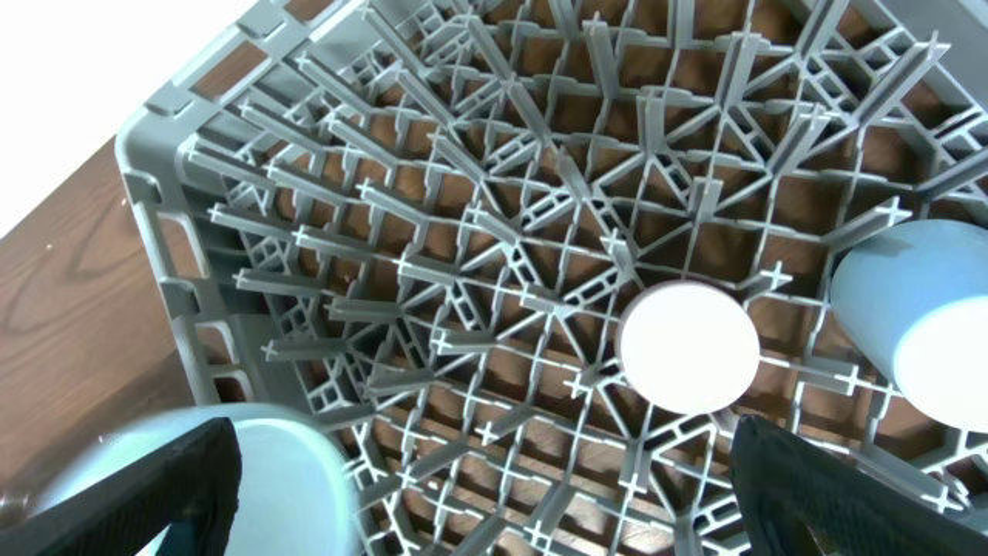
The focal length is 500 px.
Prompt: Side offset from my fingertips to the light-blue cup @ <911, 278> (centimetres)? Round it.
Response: 18 cm to the right

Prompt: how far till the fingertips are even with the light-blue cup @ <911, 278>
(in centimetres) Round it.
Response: 12 cm

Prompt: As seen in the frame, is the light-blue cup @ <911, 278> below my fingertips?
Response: no

